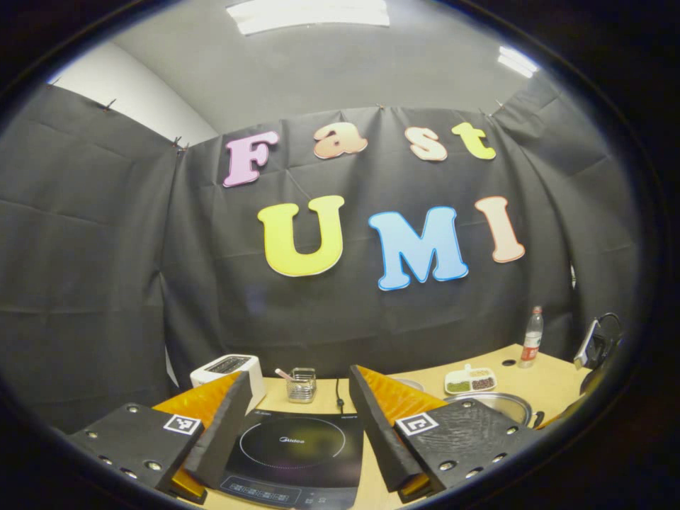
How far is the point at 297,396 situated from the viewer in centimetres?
56.6

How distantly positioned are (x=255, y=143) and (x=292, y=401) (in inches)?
51.85

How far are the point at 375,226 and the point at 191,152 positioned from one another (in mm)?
1171

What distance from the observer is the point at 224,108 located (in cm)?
172.2

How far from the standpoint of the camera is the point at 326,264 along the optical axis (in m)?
0.843

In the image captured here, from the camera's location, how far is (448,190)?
35.09 inches

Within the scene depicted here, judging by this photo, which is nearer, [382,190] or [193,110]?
[382,190]

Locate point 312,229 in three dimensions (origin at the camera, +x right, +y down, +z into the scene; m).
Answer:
(-0.108, -0.115, 0.874)

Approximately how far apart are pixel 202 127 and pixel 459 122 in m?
2.370

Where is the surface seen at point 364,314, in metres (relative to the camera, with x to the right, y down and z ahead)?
(0.096, 0.248, 0.816)

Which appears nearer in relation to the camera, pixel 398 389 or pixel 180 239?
pixel 398 389

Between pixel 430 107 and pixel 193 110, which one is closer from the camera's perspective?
pixel 430 107

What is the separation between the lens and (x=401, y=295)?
2.705 ft

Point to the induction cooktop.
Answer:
(295, 450)

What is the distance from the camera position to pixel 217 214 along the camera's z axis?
0.897 m

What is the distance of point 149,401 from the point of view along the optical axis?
471 mm

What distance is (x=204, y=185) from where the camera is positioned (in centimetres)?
94.4

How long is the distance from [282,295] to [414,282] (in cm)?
50.3
